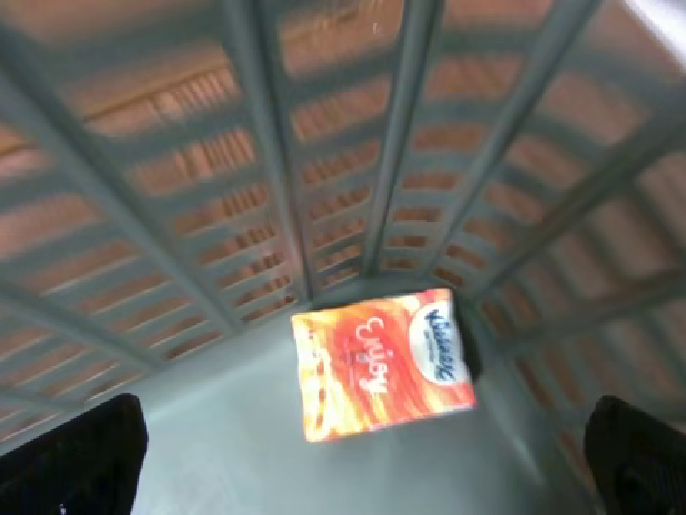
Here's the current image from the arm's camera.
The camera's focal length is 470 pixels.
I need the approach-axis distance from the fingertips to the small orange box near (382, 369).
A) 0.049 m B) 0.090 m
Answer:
B
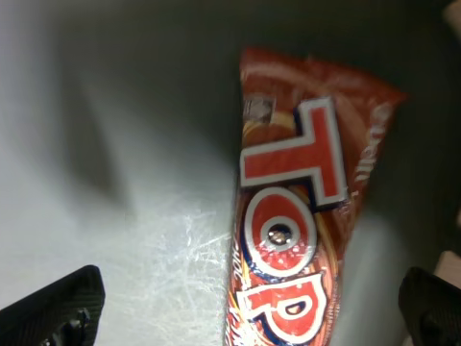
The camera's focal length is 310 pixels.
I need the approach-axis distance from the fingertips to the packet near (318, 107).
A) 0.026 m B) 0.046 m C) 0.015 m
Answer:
A
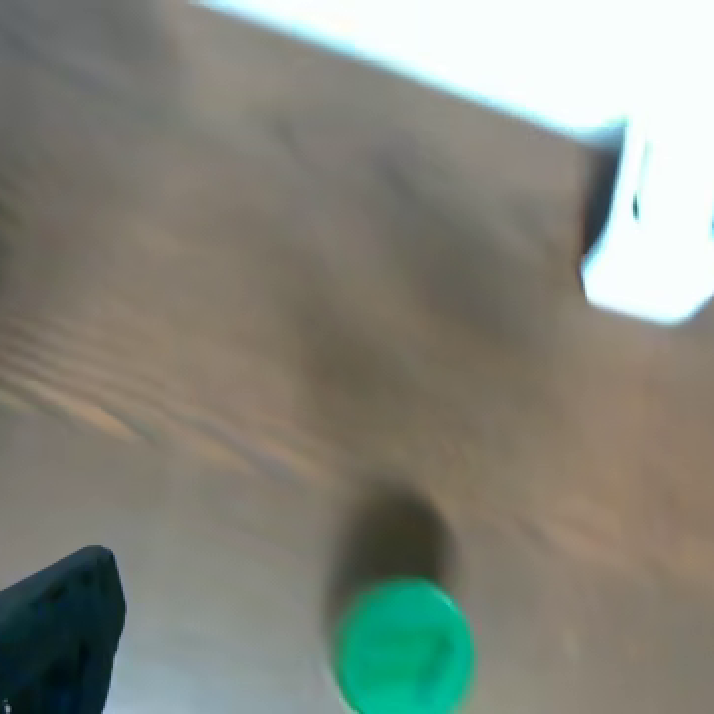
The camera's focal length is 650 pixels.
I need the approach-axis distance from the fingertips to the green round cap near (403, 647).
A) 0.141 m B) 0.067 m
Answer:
A
